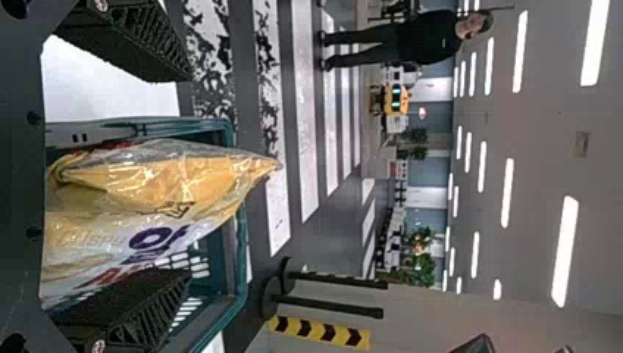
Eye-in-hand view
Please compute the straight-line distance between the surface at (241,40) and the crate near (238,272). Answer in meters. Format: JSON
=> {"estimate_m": 1.97}
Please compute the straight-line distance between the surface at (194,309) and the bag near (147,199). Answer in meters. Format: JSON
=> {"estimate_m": 0.20}
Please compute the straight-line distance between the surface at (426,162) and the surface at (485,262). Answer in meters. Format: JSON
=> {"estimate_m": 5.89}
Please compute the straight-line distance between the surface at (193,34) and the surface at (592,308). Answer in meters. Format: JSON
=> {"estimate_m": 3.95}
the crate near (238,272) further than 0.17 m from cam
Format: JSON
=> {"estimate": true}
